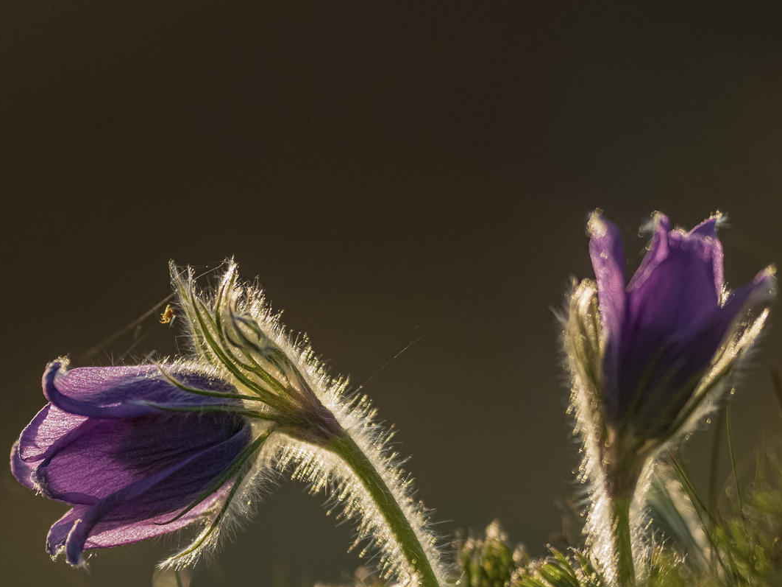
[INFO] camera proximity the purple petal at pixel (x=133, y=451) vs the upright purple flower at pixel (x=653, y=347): upright purple flower
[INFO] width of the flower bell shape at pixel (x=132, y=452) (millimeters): 28
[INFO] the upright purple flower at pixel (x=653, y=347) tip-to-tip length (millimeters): 43
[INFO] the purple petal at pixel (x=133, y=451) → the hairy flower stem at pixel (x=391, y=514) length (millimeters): 43
